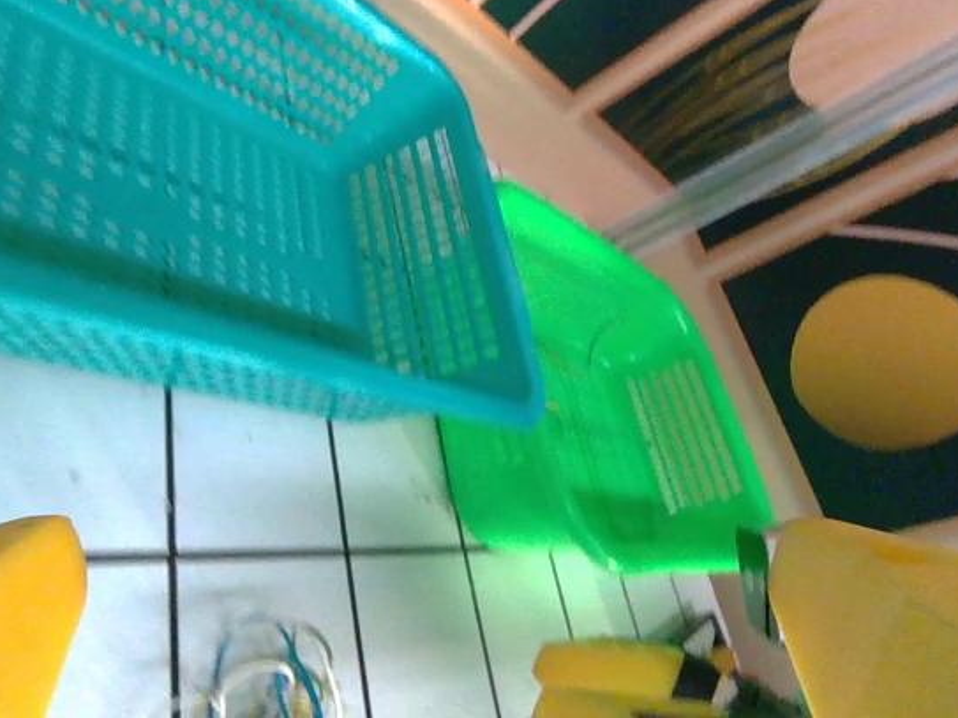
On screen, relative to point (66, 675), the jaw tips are higher.
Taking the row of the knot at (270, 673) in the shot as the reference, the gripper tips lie above it.
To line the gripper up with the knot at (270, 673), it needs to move 6.4 cm to the left.
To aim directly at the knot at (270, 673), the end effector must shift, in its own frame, down.
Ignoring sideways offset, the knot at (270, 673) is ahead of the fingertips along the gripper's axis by 12.6 cm.
